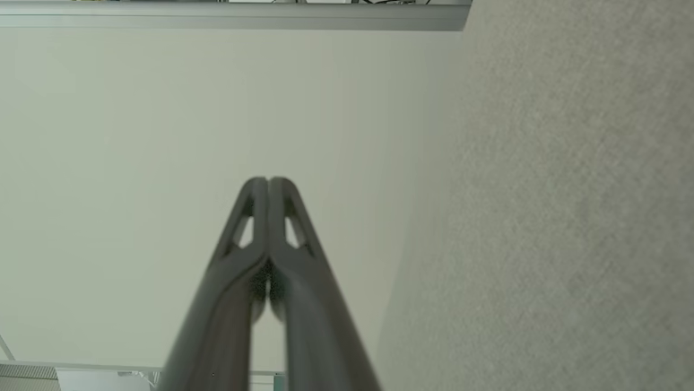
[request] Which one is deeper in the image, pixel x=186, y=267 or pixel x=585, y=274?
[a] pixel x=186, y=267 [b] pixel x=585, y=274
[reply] [a]
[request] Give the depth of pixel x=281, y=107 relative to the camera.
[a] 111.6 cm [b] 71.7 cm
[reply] [b]
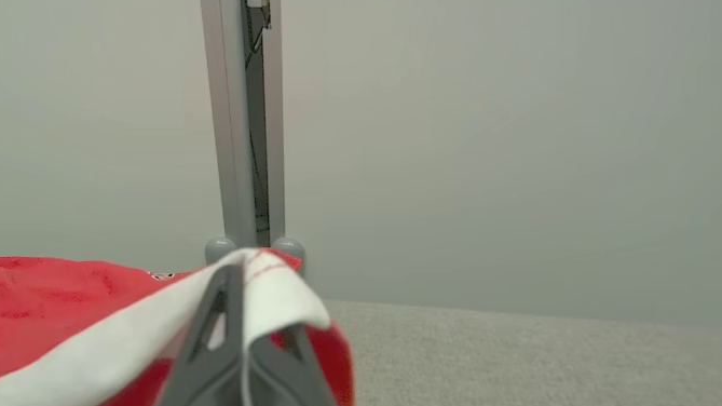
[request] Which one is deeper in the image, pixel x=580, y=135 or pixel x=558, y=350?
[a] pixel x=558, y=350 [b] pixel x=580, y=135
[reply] [b]
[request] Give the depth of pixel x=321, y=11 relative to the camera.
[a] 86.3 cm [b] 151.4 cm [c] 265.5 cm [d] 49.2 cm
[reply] [d]
